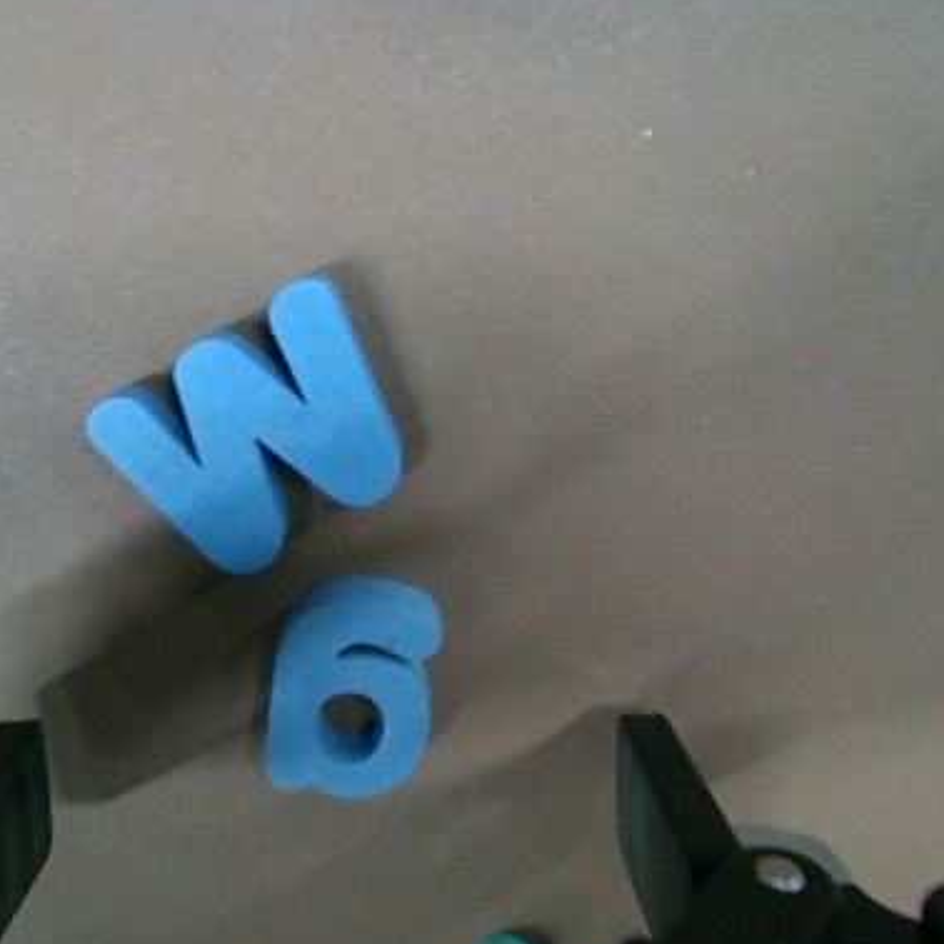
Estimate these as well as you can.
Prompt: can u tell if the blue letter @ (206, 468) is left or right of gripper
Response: left

